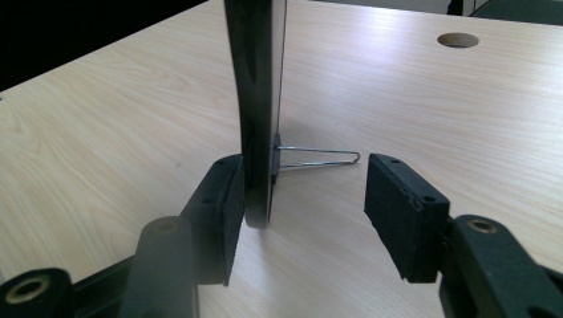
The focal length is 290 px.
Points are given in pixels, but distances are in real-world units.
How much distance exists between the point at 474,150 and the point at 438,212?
8.51 inches

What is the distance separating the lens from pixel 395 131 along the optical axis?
0.274 m

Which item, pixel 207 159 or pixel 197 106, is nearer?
pixel 207 159

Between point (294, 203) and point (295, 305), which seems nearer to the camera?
point (295, 305)

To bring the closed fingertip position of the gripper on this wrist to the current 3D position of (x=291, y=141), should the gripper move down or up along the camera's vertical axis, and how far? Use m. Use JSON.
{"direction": "up", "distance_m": 0.024}

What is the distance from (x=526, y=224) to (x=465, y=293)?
0.588 feet

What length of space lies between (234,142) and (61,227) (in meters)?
0.167

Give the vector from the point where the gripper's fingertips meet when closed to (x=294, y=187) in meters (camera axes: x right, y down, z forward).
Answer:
(0.002, 0.018, 0.130)

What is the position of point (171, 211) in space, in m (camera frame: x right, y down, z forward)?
(-0.091, 0.044, 0.241)

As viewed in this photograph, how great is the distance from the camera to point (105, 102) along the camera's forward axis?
0.390 m

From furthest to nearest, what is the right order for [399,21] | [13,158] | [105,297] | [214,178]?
[399,21]
[13,158]
[214,178]
[105,297]

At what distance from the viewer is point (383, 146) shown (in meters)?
0.263

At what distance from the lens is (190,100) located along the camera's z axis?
0.366 metres

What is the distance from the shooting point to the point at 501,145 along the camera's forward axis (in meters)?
0.245

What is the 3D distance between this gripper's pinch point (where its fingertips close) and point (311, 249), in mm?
106

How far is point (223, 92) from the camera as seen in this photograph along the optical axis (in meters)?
0.369

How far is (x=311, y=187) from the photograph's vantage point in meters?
0.240

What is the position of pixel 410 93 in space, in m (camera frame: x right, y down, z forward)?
(0.142, -0.071, 0.313)

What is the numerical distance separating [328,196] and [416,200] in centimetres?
15.8

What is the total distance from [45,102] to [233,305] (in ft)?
1.405

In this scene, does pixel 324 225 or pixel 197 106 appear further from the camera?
pixel 197 106

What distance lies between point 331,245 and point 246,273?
0.201ft

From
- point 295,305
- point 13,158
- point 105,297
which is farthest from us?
point 13,158

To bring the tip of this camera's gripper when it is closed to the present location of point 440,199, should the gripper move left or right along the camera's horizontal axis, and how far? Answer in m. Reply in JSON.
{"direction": "right", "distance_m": 0.031}

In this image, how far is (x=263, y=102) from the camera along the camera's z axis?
104 mm

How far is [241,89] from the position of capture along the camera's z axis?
0.090 metres

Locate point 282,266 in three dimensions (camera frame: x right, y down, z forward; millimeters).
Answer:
(1, 73, 194)
